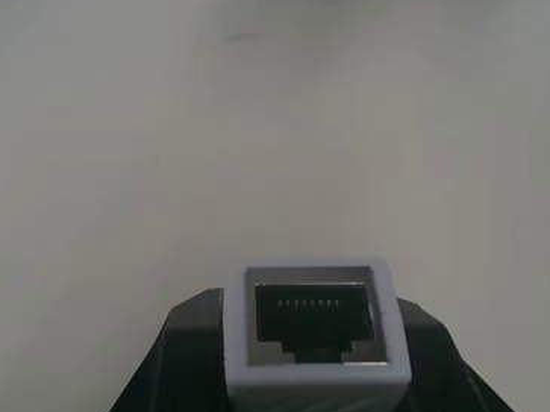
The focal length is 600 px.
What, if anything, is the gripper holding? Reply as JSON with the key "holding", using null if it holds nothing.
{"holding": "white network socket"}
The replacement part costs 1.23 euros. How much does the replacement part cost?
The replacement part costs 1.23 euros.
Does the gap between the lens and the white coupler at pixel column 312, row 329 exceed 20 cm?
Nope
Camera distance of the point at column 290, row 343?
7.1 cm
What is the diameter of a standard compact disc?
A standard compact disc is 12 centimetres in diameter.
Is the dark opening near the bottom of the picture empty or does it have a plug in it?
Empty
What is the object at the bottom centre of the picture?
A white network socket
